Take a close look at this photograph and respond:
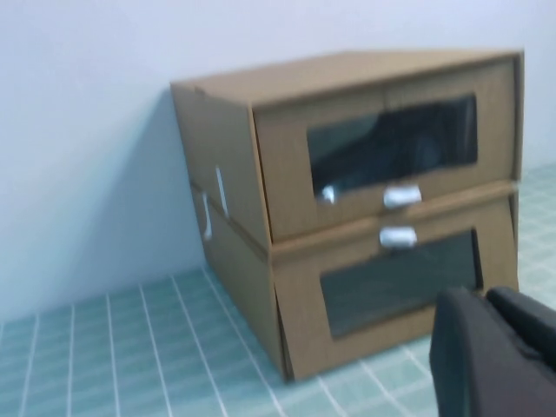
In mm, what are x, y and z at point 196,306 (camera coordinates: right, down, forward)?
(-94, 112, 650)

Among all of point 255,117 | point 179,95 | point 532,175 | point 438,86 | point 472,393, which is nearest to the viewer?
point 472,393

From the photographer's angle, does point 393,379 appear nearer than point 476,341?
No

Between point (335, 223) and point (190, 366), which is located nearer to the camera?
point (335, 223)

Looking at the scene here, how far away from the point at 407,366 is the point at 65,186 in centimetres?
46.3

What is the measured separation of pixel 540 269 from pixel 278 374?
344mm

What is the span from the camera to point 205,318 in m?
0.62

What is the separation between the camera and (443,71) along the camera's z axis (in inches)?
18.02

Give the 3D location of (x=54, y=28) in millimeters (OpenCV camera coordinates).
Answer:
(-252, -216, 612)

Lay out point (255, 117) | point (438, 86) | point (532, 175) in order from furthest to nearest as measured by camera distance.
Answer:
point (532, 175)
point (438, 86)
point (255, 117)

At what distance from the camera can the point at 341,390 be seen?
18.62 inches

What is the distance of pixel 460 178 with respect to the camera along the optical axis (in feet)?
1.65

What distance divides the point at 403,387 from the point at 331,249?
0.14 m

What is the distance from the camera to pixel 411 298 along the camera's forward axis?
52.8 centimetres

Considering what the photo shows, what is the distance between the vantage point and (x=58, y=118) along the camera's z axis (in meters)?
0.64

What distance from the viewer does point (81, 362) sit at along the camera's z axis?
0.57 meters

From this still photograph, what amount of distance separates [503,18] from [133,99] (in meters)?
0.58

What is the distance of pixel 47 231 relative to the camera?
2.242ft

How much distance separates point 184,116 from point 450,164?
0.31 meters

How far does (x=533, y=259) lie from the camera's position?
0.65 m

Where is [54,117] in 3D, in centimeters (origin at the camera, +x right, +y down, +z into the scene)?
(-26.4, -11.8, 64.1)

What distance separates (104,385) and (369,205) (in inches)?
12.41

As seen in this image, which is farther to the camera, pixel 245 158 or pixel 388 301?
pixel 388 301
